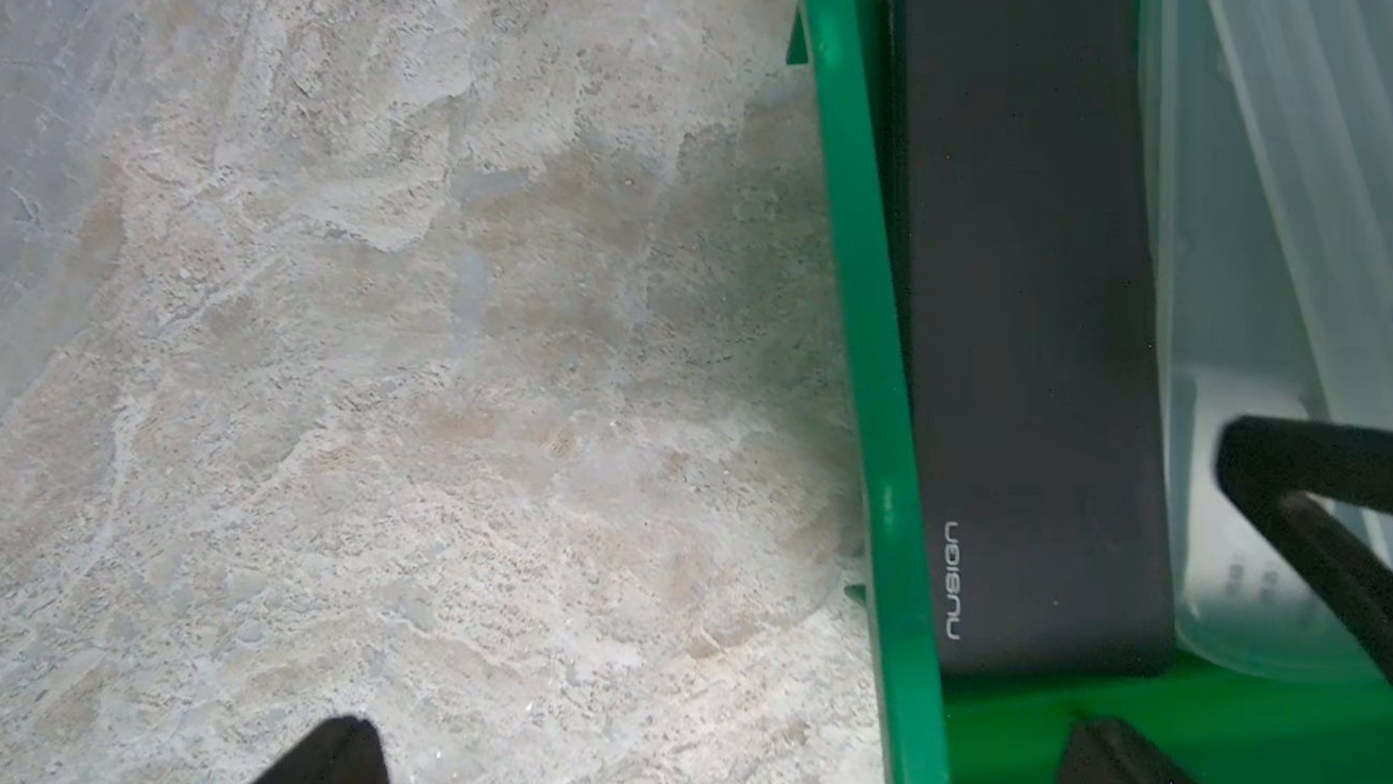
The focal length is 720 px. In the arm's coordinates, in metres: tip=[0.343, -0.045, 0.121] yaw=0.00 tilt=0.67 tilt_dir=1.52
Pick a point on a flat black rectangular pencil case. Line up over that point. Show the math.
Flat black rectangular pencil case: pixel (1030, 311)
Spot straight below the gripper: (710, 613)
Gap right in the picture ≈ 0.087 m
Gap up in the picture ≈ 0.077 m
Picture right, in the arm's axes = (cos(yaw), sin(yaw)) = (cos(0.00), sin(0.00)) = (1.000, 0.000)
Picture up, in the arm's axes = (-sin(yaw), cos(yaw)) = (0.000, 1.000)
Move = gap right * picture right + gap up * picture up = 0.087 * (1.000, 0.000) + 0.077 * (0.000, 1.000) = (0.087, 0.077) m
New position = tip + move = (0.343, -0.045) + (0.087, 0.077) = (0.430, 0.032) m
Distance to move = sqrt(0.087^2 + 0.077^2) = 0.116 m
Lined up to begin with (within 0.02 m)? 0.116 >= 0.02, so no
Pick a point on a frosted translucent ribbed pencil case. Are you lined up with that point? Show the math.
Frosted translucent ribbed pencil case: pixel (1349, 166)
Spot straight below the gripper: (710, 613)
Gap right in the picture ≈ 0.177 m
Gap up in the picture ≈ 0.115 m
Picture right, in the arm's axes = (cos(yaw), sin(yaw)) = (cos(0.00), sin(0.00)) = (1.000, 0.000)
Picture up, in the arm's axes = (-sin(yaw), cos(yaw)) = (0.000, 1.000)
Move = gap right * picture right + gap up * picture up = 0.177 * (1.000, 0.000) + 0.115 * (0.000, 1.000) = (0.177, 0.115) m
New position = tip + move = (0.343, -0.045) + (0.177, 0.115) = (0.520, 0.070) m
Distance to move = sqrt(0.177^2 + 0.115^2) = 0.211 m
Lined up (within 0.02 m)? 0.211 >= 0.02, so no
